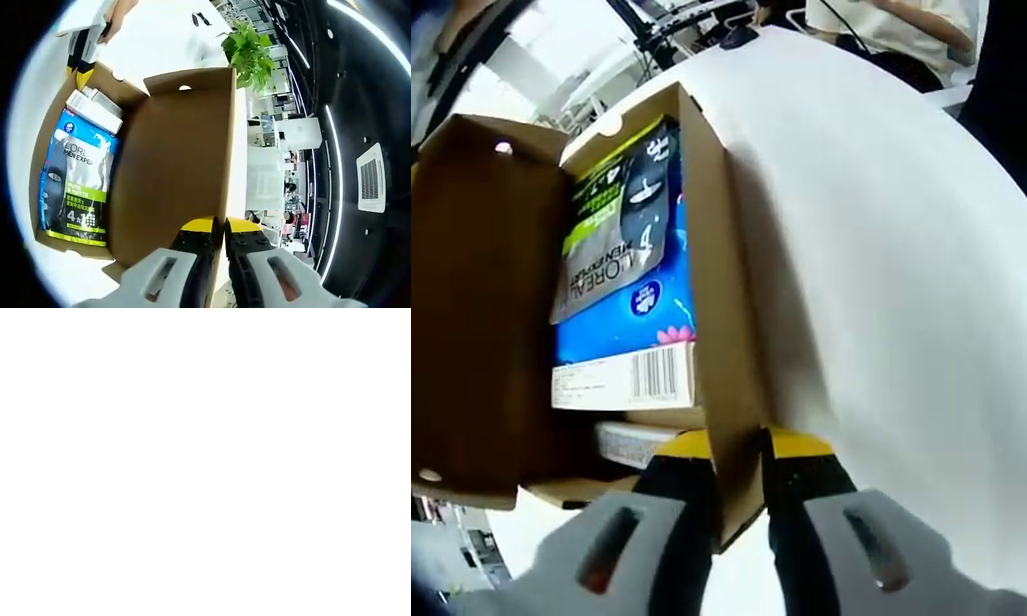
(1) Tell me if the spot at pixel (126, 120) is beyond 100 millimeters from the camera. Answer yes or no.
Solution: Yes.
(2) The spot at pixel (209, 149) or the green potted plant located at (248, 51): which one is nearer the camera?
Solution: spot at pixel (209, 149)
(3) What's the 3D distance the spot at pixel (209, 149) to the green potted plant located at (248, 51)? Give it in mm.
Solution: 491
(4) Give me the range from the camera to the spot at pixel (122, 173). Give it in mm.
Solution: 177
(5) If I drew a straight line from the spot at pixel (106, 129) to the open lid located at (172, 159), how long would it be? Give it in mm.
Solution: 132
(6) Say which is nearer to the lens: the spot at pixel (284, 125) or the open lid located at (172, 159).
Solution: open lid located at (172, 159)
